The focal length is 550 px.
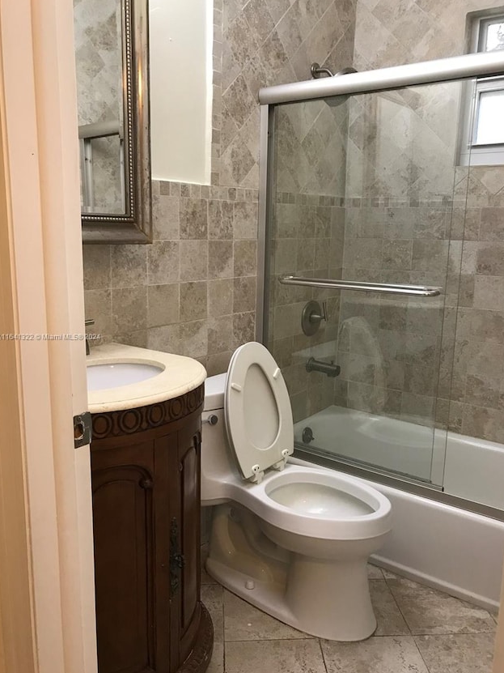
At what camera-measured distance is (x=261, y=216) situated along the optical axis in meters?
2.32

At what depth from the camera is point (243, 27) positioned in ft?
6.81

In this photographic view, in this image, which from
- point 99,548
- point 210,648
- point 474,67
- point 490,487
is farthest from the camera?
point 490,487

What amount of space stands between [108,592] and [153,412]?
0.42 metres

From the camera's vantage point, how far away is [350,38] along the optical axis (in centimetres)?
276

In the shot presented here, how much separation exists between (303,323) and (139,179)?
1067 millimetres

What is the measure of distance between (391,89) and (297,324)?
1.01 m

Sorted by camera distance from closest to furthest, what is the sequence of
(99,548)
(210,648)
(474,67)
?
(99,548)
(210,648)
(474,67)

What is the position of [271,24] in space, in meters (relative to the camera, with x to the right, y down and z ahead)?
(0.08, -1.24, 2.21)

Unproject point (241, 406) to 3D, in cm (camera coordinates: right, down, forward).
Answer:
(-4, 23, 185)

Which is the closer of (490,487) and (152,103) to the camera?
(152,103)

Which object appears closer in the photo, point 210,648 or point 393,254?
point 210,648

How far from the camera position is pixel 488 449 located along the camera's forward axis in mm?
2468

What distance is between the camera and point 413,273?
2246 millimetres

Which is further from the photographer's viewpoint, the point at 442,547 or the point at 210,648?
the point at 442,547

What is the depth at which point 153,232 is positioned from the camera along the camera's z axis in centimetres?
183

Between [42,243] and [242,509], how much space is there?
1393mm

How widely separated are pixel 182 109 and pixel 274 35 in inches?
25.6

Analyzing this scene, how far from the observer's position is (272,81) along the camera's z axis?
2277 millimetres

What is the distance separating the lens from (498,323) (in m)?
2.48

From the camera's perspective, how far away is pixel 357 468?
230 cm

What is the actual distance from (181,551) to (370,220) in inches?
61.6

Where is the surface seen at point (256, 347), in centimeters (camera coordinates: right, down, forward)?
(1, 4, 195)
